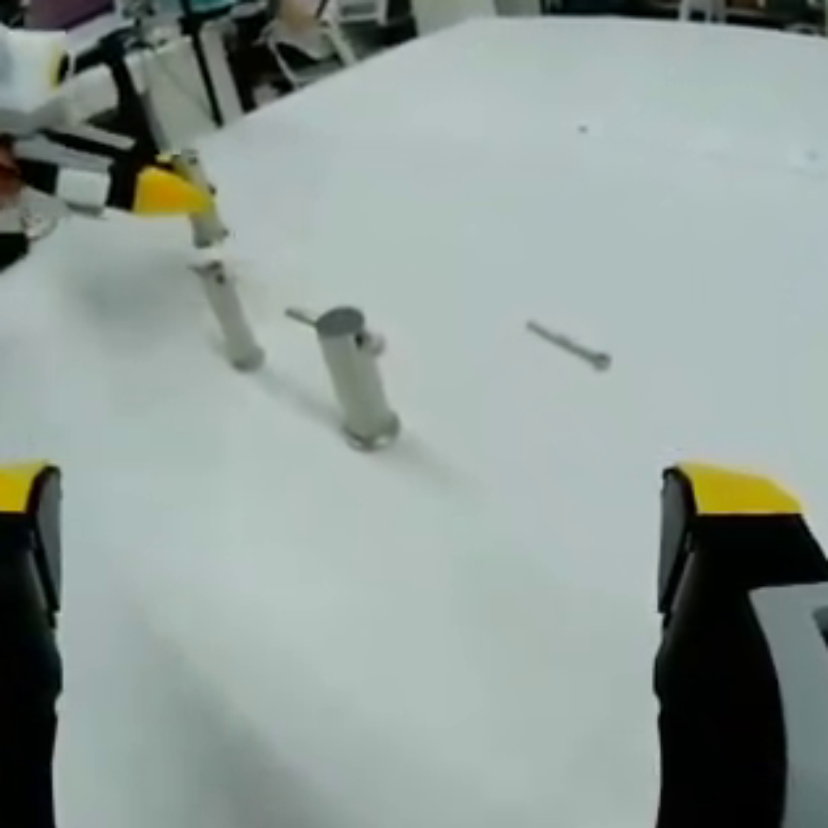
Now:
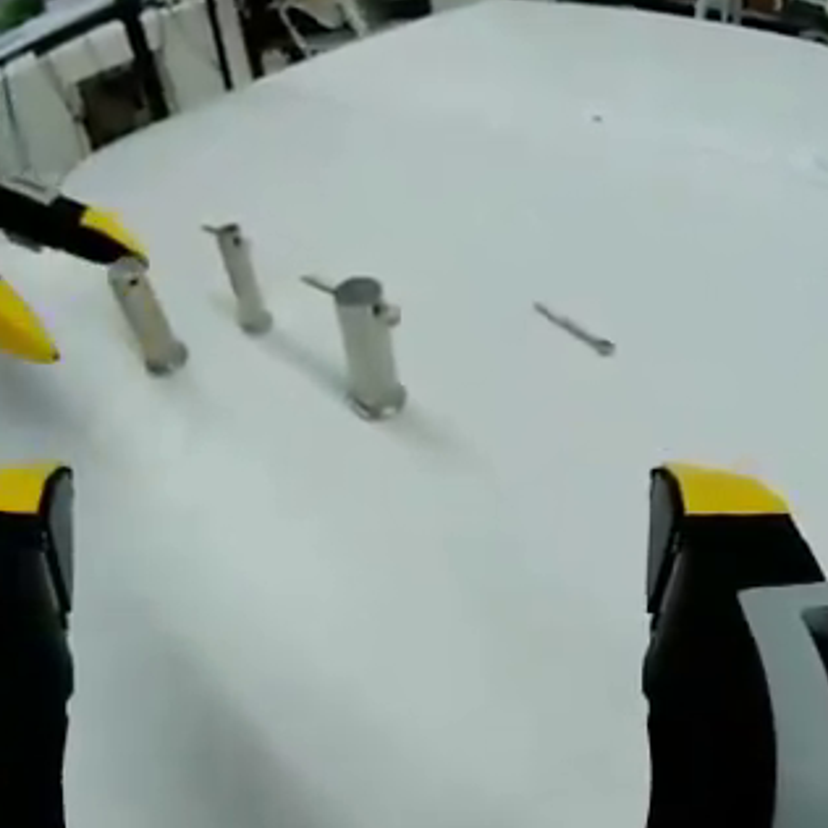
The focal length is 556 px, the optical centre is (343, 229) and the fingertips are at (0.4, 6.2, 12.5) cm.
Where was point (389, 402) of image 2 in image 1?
[382, 431]
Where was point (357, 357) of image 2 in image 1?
[346, 388]
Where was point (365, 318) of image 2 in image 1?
[349, 348]
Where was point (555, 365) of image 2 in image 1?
[549, 382]
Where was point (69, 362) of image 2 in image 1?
[63, 402]
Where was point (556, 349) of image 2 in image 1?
[551, 366]
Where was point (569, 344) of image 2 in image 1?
[564, 360]
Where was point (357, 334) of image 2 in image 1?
[343, 365]
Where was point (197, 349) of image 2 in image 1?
[189, 388]
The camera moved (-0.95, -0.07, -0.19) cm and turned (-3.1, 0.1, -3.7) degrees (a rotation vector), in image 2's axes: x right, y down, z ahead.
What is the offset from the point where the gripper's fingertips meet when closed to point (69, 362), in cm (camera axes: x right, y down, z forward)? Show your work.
Match in image 1: (63, 402)
Lens distortion: too large to triangulate
Depth by eye ≈ 29.5 cm
Right of the camera ≈ -16.3 cm
Down from the camera ≈ 7.9 cm
From the fingertips = (right, down, depth) - fingertips = (-16.3, 7.9, 29.5) - (0.4, 6.2, 12.5) = (-16.7, 1.7, 17.0) cm
If I closed now, would that point be between the fingertips? no
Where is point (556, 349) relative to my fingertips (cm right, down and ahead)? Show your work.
Match in image 1: (551, 366)
Lens distortion: too large to triangulate
Depth by eye ≈ 24.8 cm
Right of the camera ≈ 10.2 cm
Down from the camera ≈ 5.8 cm
From the fingertips = (right, down, depth) - fingertips = (10.2, 5.8, 24.8) - (0.4, 6.2, 12.5) = (9.8, -0.4, 12.3) cm
If I closed now, would that point be between the fingertips? no
